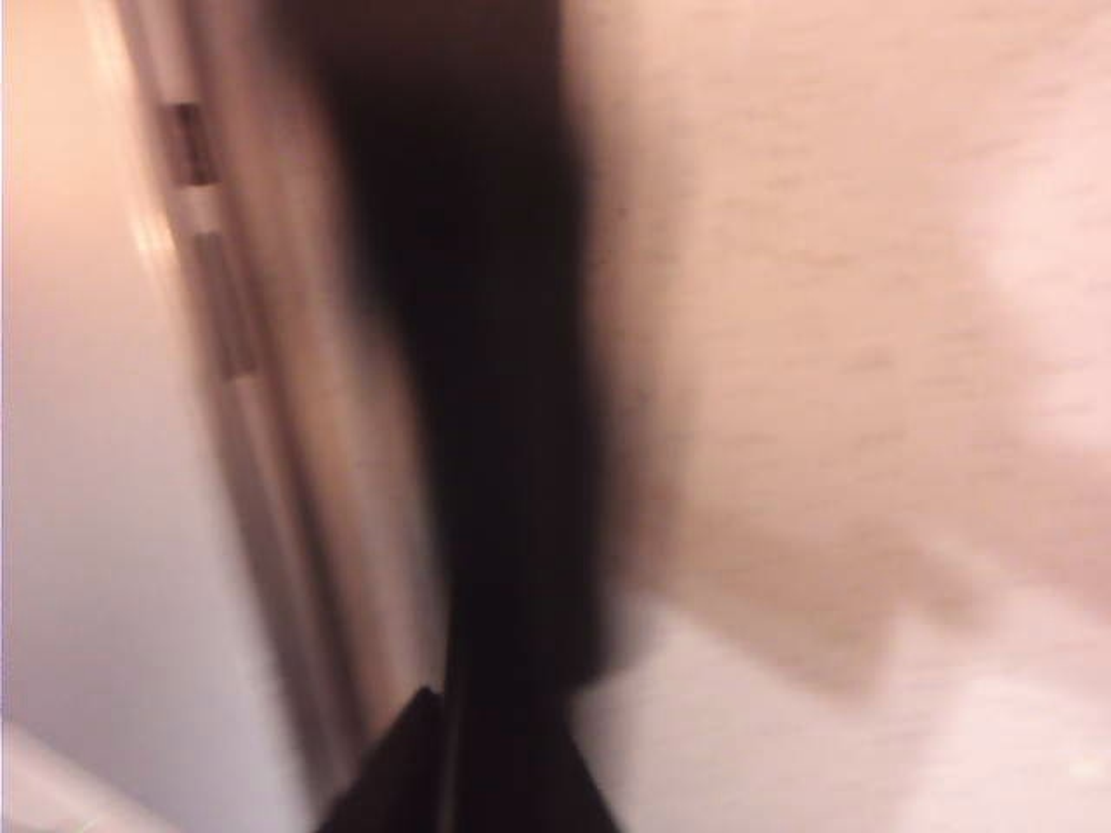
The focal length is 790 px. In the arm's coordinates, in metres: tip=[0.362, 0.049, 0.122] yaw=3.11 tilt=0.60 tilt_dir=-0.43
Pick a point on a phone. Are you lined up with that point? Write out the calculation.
Phone: at (495, 382)
Going straight down, the gripper lands at: (602, 618)
Error right in the picture ~ -0.018 m
Error up in the picture ~ 0.033 m
Picture right, in the arm's axes = (cos(yaw), sin(yaw)) = (cos(3.11), sin(3.11)) = (-1.000, 0.032)
Picture up, in the arm's axes = (-sin(yaw), cos(yaw)) = (-0.032, -1.000)
Move = error right * picture right + error up * picture up = -0.018 * (-1.000, 0.032) + 0.033 * (-0.032, -1.000) = (0.017, -0.034) m
New position = tip + move = (0.362, 0.049) + (0.017, -0.034) = (0.379, 0.015) m
Distance to move = sqrt(0.017**2 + (-0.034)**2) = 0.038 m
Lined up (within 0.02 m)? 0.038 >= 0.02, so no
